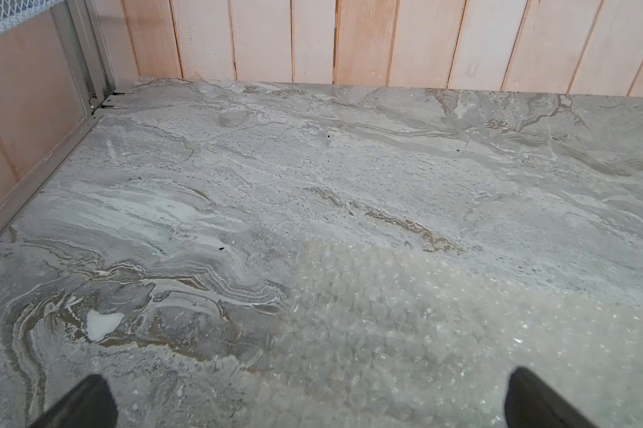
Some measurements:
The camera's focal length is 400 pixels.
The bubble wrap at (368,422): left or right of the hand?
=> right
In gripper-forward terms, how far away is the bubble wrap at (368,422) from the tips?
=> 0.053 meters
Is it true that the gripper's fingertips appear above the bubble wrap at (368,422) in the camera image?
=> yes
